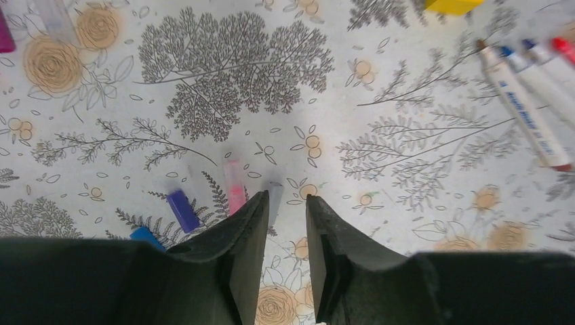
the surface at (x=100, y=121) depth from viewpoint: 20.5 centimeters
the surface at (x=332, y=145) camera depth: 20.9 centimeters
additional distance the surface at (x=270, y=114) beyond the surface at (x=196, y=239): 11.7 centimeters
distance camera to the surface at (x=177, y=135): 20.7 centimeters
the surface at (x=58, y=181) z-depth: 21.2 centimeters
the surface at (x=49, y=207) distance from viewpoint: 21.5 centimeters
